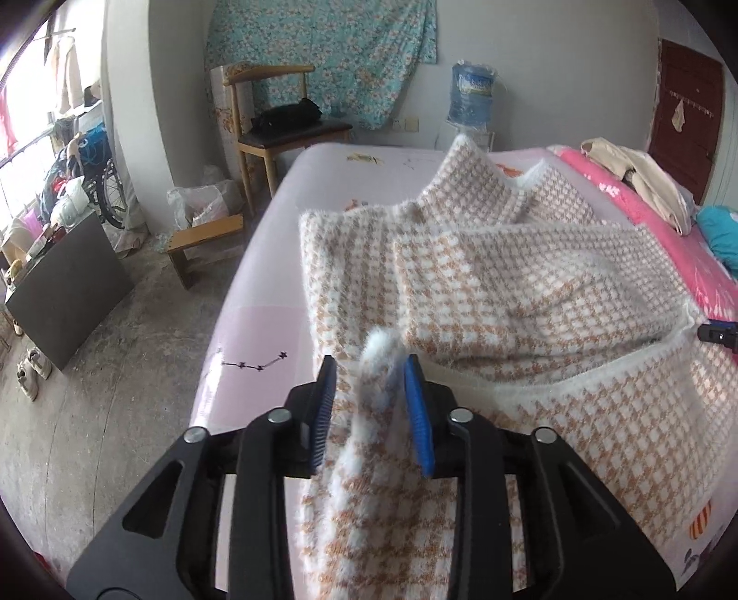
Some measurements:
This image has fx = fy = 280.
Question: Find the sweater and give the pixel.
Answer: (485, 277)

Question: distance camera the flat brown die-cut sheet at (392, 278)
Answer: This photo doesn't show any flat brown die-cut sheet.

